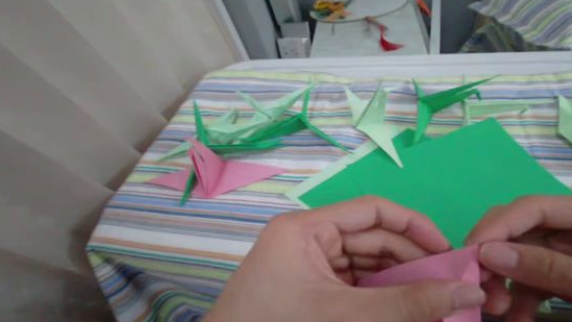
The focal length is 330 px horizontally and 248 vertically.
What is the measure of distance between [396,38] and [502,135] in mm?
506

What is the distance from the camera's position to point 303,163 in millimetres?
300

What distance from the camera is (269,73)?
0.429 meters

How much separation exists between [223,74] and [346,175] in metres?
0.268

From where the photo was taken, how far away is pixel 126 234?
0.297 meters

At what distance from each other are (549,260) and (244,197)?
22.0cm

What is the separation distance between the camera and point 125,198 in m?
0.326

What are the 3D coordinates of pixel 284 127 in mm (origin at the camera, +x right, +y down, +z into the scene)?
(0, -43, 320)

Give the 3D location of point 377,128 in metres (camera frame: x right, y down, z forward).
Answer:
(0.085, -0.040, 0.297)

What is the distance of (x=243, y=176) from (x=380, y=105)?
150 millimetres

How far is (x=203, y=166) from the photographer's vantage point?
292 mm

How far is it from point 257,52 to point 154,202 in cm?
57.0

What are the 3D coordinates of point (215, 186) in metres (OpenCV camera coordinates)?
(-0.060, 0.030, 0.305)

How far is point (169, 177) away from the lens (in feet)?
1.086

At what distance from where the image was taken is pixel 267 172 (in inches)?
11.93

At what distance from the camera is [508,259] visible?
0.387 feet

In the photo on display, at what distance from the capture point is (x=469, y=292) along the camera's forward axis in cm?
12.0
